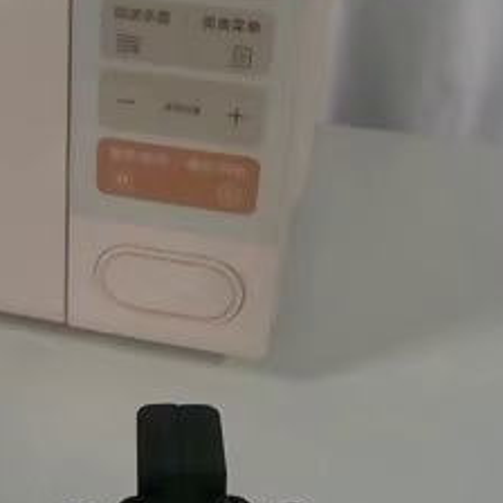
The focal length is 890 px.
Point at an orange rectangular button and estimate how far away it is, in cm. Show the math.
Position in the image: (138, 171)
Edge pixels: (98, 165), (256, 187)
Size in pixels = sqrt((256 - 98)**2 + (187 - 165)**2) = 160 px
True size ~ 5.7 cm
Distance = focal length * true size / size in pixels = 890 * 5.7 / 160 = 31.7 cm
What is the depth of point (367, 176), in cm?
51.9
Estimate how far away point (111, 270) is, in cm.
33.9
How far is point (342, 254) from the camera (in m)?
0.440
